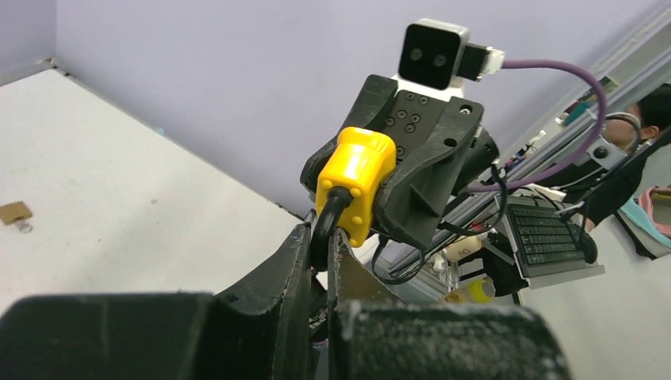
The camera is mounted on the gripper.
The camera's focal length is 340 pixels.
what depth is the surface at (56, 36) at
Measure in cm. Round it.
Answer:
79 cm
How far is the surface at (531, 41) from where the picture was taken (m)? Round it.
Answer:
0.63 m
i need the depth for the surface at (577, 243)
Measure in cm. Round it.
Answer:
81 cm
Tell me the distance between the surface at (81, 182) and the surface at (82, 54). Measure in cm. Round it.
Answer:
36 cm
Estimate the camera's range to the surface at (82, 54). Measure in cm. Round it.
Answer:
80 cm
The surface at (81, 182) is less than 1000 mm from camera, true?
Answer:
yes
